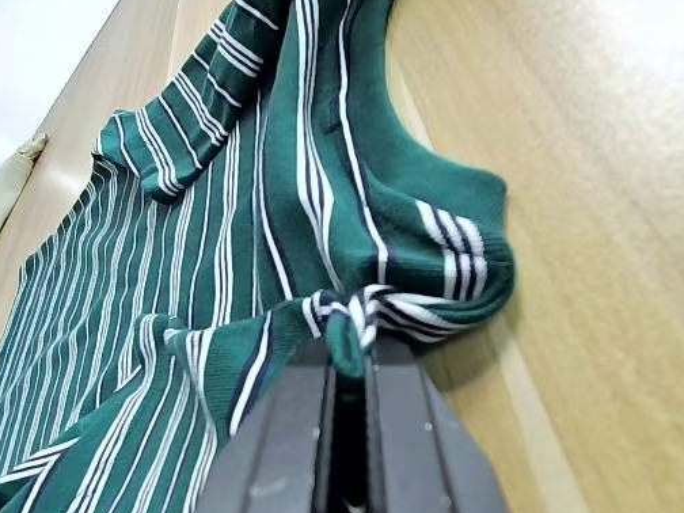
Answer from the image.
Check which of pixel (367, 266) and pixel (288, 462) is farther from the camera. Use a full sentence.

Between pixel (367, 266) and pixel (288, 462), the more distant from the lens is pixel (367, 266).

Using depth, how far is pixel (504, 205) from pixel (367, 266)? No need to be exact. Use a full sentence.

The straight-line distance between pixel (504, 205) and pixel (367, 266) is 0.04 metres.

I need to know which of pixel (472, 444) and pixel (605, 223) is farther from the camera. Use a full sentence.

Checking pixel (472, 444) against pixel (605, 223), the farther from the camera turns out to be pixel (605, 223).

Please give distance of pixel (472, 444) from pixel (420, 342). No need to be exact. Use a full sentence.

The actual distance between pixel (472, 444) and pixel (420, 342) is close to 0.03 metres.

Could you estimate how far pixel (420, 342) is from the camera? No need to be exact. Use a full sentence.

The distance from the camera to pixel (420, 342) comes out to 0.09 metres.

Estimate the real-world distance between pixel (288, 462) and pixel (605, 223). No need to be exact. Use a full sentence.

From pixel (288, 462) to pixel (605, 223) it is 0.08 metres.

What's the distance to pixel (543, 284) from the camera position? No need to be exact. Use a full sentence.

Pixel (543, 284) appears at a camera distance of 0.09 metres.

distance camera pixel (504, 205)
No need to be exact. Use a full sentence.

Relative to the camera, pixel (504, 205) sits at a depth of 0.10 metres.

